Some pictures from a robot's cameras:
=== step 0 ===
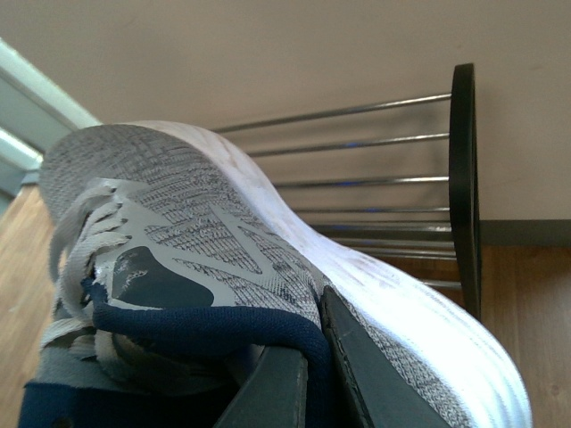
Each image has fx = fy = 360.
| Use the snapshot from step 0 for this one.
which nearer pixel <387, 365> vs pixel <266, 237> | pixel <387, 365> |
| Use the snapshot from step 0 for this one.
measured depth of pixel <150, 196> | 5.3in |
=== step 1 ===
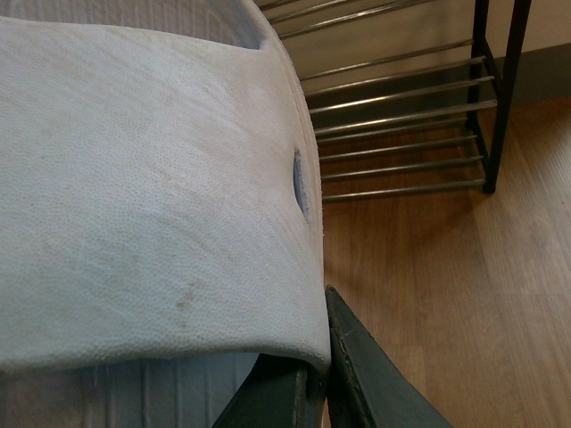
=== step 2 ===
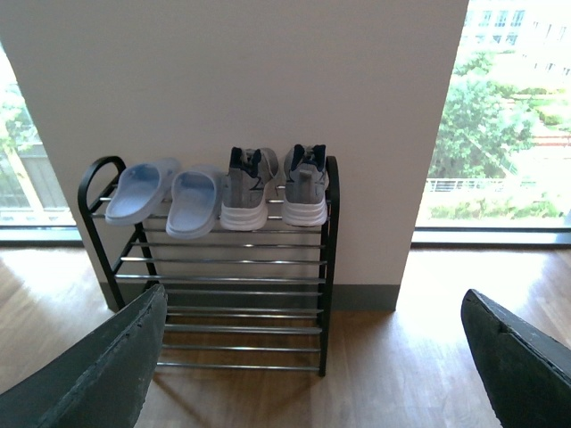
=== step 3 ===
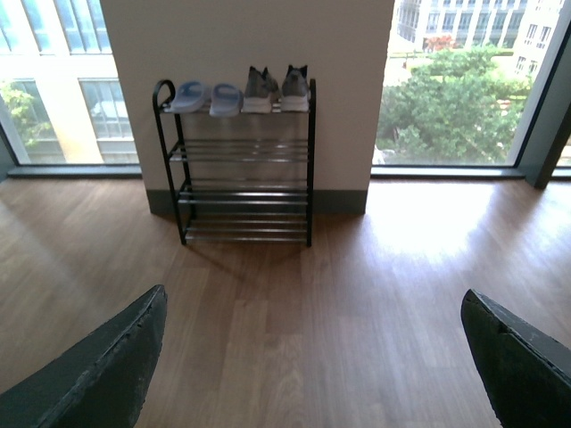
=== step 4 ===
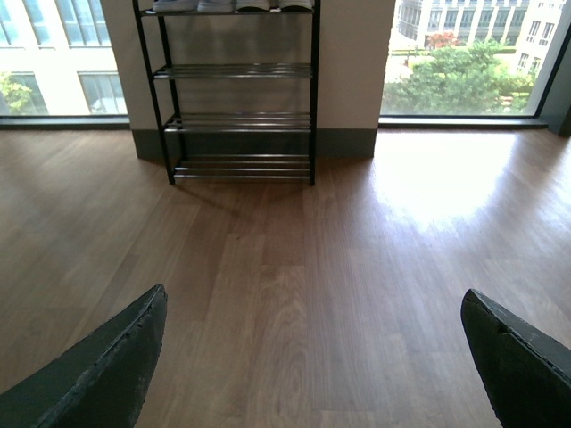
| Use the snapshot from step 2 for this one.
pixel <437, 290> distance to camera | 45.2in |
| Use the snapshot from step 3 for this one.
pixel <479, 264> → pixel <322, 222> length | 22.8in |
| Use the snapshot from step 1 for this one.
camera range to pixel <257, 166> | 2.9in |
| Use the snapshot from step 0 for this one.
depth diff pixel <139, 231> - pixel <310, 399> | 1.7in |
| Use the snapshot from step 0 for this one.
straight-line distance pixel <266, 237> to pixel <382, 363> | 2.2in |
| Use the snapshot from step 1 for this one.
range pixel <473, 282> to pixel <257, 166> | 21.1in |
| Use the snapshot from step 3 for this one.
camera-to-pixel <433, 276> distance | 45.6in |
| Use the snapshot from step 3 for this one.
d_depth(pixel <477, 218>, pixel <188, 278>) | 11.9in |
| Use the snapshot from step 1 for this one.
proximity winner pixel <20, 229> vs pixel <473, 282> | pixel <20, 229> |
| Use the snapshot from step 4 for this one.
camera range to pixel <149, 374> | 3.5in |
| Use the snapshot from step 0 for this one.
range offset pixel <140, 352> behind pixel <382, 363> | 1.4in |
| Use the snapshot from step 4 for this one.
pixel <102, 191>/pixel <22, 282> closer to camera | pixel <22, 282> |
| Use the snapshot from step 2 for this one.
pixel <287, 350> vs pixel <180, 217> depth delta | 12.5in |
